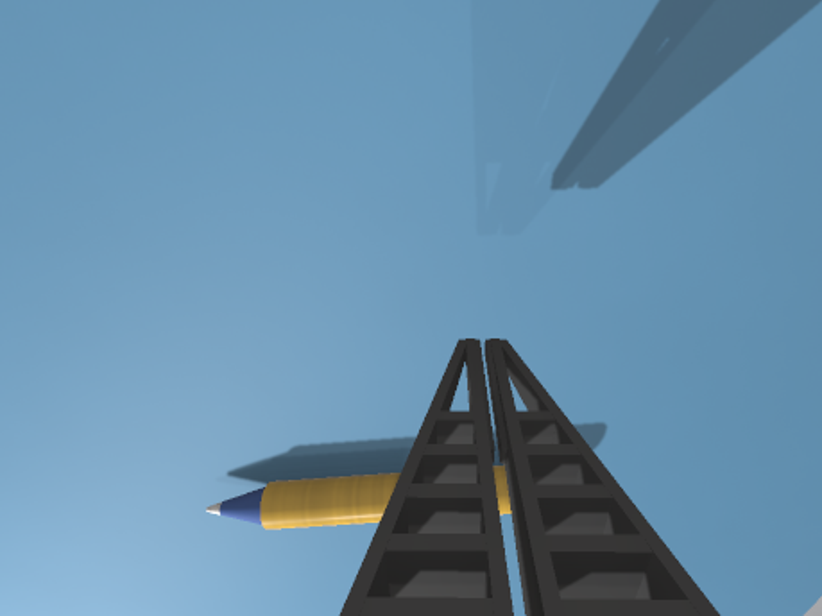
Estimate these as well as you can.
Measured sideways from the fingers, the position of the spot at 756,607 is 137 mm to the right.
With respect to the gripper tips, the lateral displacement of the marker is 48 mm to the left.
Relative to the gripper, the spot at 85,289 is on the left.
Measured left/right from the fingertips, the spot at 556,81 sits 16 mm to the right.
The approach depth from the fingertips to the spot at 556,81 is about 25 mm.
